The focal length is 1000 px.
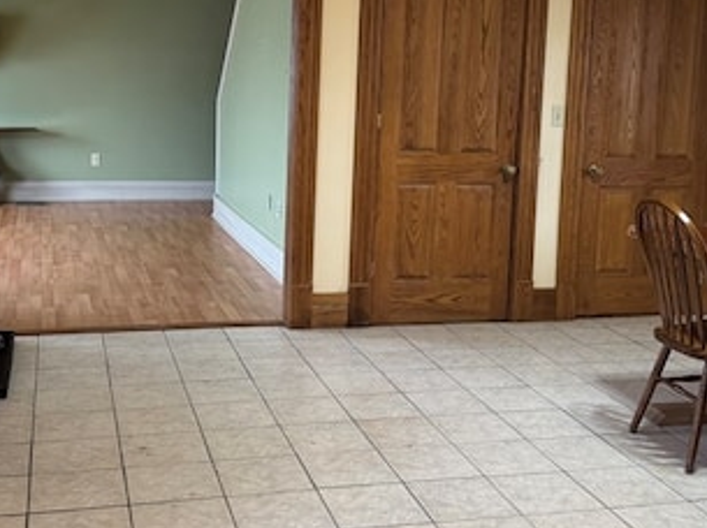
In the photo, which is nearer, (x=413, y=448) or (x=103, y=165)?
(x=413, y=448)

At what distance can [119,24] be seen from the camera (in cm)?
919

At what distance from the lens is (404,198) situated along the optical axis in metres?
5.24

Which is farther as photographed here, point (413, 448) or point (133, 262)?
point (133, 262)

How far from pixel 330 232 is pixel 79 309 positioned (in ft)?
4.77

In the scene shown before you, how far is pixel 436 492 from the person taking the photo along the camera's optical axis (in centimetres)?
333

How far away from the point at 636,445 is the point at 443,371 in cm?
105

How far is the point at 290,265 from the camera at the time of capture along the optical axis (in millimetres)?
5149

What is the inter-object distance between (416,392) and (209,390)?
2.84 ft

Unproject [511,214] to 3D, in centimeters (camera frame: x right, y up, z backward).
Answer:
(85, 27, -541)

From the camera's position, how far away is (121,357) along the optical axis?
4626mm

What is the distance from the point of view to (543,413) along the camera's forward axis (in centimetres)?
410

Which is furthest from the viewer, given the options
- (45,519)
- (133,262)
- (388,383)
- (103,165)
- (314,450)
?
(103,165)

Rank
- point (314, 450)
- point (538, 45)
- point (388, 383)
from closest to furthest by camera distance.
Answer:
point (314, 450)
point (388, 383)
point (538, 45)

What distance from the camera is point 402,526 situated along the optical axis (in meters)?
3.08

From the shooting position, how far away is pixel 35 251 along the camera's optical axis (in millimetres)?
7001

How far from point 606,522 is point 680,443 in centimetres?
82

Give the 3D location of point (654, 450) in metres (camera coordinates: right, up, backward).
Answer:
(1.11, -0.68, -3.76)

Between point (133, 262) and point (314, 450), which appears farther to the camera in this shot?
point (133, 262)

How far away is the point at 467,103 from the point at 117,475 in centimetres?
279

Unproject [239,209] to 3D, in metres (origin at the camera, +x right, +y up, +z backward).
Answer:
(-0.89, 0.43, -7.83)

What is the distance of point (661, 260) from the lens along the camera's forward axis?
12.1 ft

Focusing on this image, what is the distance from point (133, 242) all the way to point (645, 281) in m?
3.75
